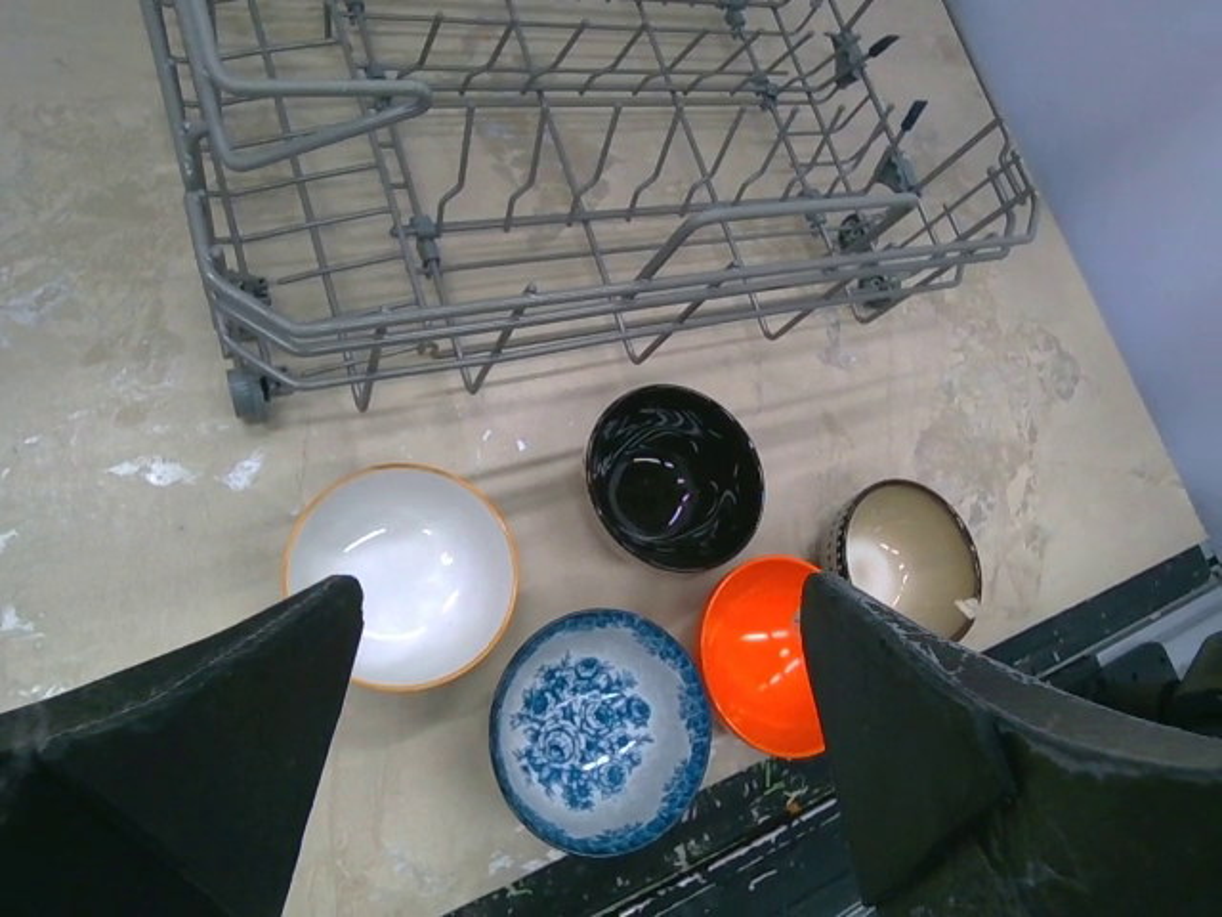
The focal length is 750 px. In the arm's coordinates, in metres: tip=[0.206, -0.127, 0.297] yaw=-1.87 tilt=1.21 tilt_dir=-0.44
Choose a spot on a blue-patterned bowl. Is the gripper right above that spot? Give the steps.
Blue-patterned bowl: at (600, 730)
Spot straight below the gripper: (421, 676)
Gap right in the picture ≈ 0.107 m
Gap up in the picture ≈ -0.024 m
Picture right, in the arm's axes = (cos(yaw), sin(yaw)) = (cos(-1.87), sin(-1.87)) = (-0.295, -0.956)
Picture up, in the arm's axes = (-sin(yaw), cos(yaw)) = (0.956, -0.295)
Move = gap right * picture right + gap up * picture up = 0.107 * (-0.295, -0.956) + (-0.024) * (0.956, -0.295) = (-0.055, -0.095) m
New position = tip + move = (0.206, -0.127) + (-0.055, -0.095) = (0.151, -0.222) m
Length of the move = sqrt((-0.055)^2 + (-0.095)^2) = 0.110 m
Lined up (within 0.02 m)? 0.110 >= 0.02, so no
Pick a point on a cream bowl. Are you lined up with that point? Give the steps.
Cream bowl: at (426, 545)
Spot straight below the gripper: (421, 676)
Gap right in the picture ≈ 0.000 m
Gap up in the picture ≈ 0.071 m
Picture right, in the arm's axes = (cos(yaw), sin(yaw)) = (cos(-1.87), sin(-1.87)) = (-0.295, -0.956)
Picture up, in the arm's axes = (-sin(yaw), cos(yaw)) = (0.956, -0.295)
Move = gap right * picture right + gap up * picture up = 0.000 * (-0.295, -0.956) + 0.071 * (0.956, -0.295) = (0.068, -0.021) m
New position = tip + move = (0.206, -0.127) + (0.068, -0.021) = (0.274, -0.148) m
Length of the move = sqrt(0.068^2 + (-0.021)^2) = 0.071 m
Lined up (within 0.02 m)? 0.071 >= 0.02, so no
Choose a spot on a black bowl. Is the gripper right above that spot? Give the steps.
Black bowl: at (673, 463)
Spot straight below the gripper: (421, 676)
Gap right in the picture ≈ 0.149 m
Gap up in the picture ≈ 0.138 m
Picture right, in the arm's axes = (cos(yaw), sin(yaw)) = (cos(-1.87), sin(-1.87)) = (-0.295, -0.956)
Picture up, in the arm's axes = (-sin(yaw), cos(yaw)) = (0.956, -0.295)
Move = gap right * picture right + gap up * picture up = 0.149 * (-0.295, -0.956) + 0.138 * (0.956, -0.295) = (0.088, -0.183) m
New position = tip + move = (0.206, -0.127) + (0.088, -0.183) = (0.294, -0.310) m
Length of the move = sqrt(0.088^2 + (-0.183)^2) = 0.203 m
Lined up (within 0.02 m)? 0.203 >= 0.02, so no
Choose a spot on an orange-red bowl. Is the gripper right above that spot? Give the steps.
Orange-red bowl: at (753, 663)
Spot straight below the gripper: (421, 676)
Gap right in the picture ≈ 0.198 m
Gap up in the picture ≈ 0.015 m
Picture right, in the arm's axes = (cos(yaw), sin(yaw)) = (cos(-1.87), sin(-1.87)) = (-0.295, -0.956)
Picture up, in the arm's axes = (-sin(yaw), cos(yaw)) = (0.956, -0.295)
Move = gap right * picture right + gap up * picture up = 0.198 * (-0.295, -0.956) + 0.015 * (0.956, -0.295) = (-0.044, -0.194) m
New position = tip + move = (0.206, -0.127) + (-0.044, -0.194) = (0.162, -0.321) m
Length of the move = sqrt((-0.044)^2 + (-0.194)^2) = 0.199 m
Lined up (within 0.02 m)? 0.199 >= 0.02, so no
